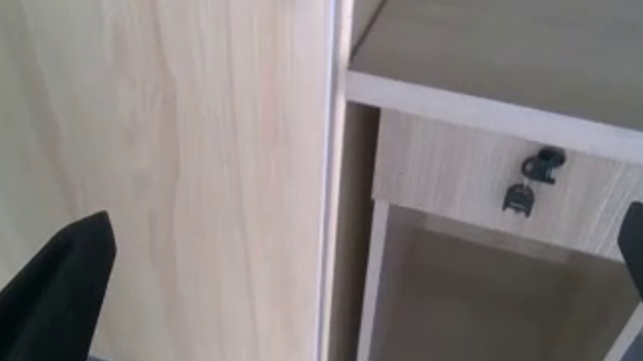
pixel 505,240 range from camera (centimeters)	107.4
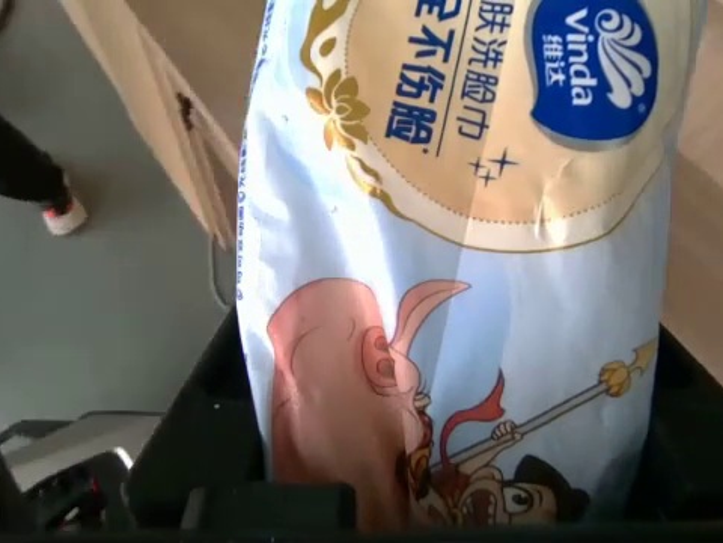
pixel 220,266 range from camera (centimeters)	124.9
